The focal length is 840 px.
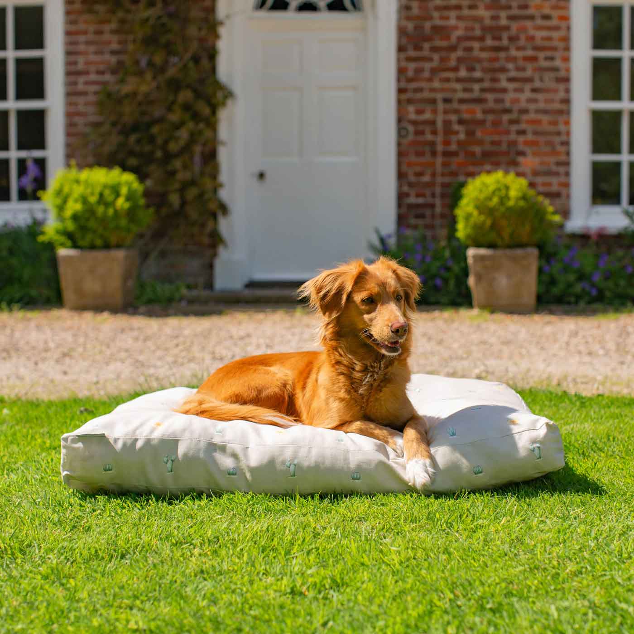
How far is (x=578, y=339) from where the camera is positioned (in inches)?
260

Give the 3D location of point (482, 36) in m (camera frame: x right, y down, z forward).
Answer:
(1.77, -3.00, 8.96)

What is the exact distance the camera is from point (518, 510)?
2768mm

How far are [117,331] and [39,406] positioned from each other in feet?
8.46

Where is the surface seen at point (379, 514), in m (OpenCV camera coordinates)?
(0.20, 0.64, 2.73)

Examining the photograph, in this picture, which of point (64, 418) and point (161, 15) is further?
point (161, 15)

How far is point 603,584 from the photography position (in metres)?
2.19

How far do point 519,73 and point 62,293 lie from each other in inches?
210

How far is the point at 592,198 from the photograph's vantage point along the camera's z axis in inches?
364

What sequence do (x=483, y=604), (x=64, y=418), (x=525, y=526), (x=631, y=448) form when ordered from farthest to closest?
(x=64, y=418)
(x=631, y=448)
(x=525, y=526)
(x=483, y=604)

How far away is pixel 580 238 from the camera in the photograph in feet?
29.6

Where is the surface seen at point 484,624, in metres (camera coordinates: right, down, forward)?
(0.40, 0.73, 2.00)

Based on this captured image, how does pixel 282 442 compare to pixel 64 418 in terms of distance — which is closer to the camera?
pixel 282 442

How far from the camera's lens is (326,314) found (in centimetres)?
320

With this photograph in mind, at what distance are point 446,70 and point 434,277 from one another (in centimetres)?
233

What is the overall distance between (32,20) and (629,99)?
6665mm

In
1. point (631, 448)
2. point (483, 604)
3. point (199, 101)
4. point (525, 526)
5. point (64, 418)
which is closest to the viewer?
point (483, 604)

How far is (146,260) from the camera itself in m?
9.30

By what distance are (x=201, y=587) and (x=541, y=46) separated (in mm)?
8092

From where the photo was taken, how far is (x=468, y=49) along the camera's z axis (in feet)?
29.4

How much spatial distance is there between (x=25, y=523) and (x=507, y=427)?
5.58 feet

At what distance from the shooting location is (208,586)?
7.31ft

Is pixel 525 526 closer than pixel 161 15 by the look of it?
Yes
